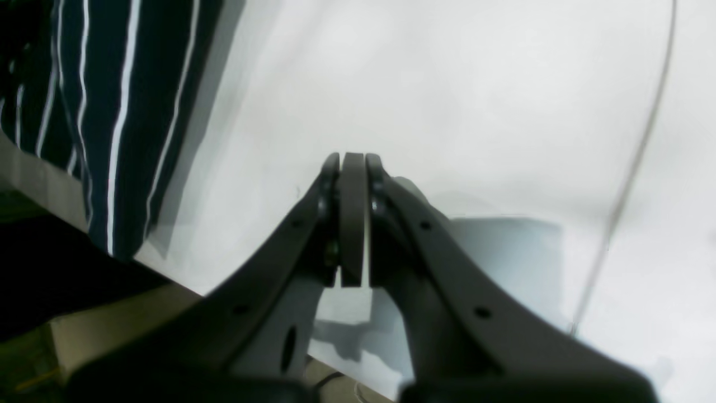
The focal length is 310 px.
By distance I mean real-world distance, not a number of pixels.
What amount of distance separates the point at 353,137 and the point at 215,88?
0.348ft

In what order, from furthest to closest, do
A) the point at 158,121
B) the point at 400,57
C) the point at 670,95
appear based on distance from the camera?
the point at 158,121 → the point at 400,57 → the point at 670,95

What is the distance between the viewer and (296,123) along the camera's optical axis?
0.561ft

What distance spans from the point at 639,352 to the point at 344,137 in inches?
5.97

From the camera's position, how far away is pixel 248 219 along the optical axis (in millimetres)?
200

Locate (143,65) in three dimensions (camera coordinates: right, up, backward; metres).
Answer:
(-0.134, 0.085, -0.189)

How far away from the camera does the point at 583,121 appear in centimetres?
11.2

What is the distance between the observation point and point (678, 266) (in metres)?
0.105

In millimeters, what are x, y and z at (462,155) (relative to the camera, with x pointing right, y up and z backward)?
(45, 20, -133)

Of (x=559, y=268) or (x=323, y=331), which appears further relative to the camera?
(x=323, y=331)

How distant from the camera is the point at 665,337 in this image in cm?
11.0

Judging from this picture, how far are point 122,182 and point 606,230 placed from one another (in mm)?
284

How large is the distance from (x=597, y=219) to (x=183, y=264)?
26.6 cm

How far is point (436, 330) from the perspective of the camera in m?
0.065

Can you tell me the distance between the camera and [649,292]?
110 mm

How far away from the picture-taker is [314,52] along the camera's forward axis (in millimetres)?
160

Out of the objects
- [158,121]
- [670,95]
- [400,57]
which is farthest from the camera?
[158,121]

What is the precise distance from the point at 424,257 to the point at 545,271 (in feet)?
0.273

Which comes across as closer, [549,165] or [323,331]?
[549,165]

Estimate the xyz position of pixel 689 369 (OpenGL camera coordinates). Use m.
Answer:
(0.120, -0.061, -0.108)

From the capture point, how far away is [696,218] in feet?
0.332

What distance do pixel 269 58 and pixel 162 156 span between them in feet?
0.374

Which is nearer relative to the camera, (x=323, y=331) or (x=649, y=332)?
(x=649, y=332)
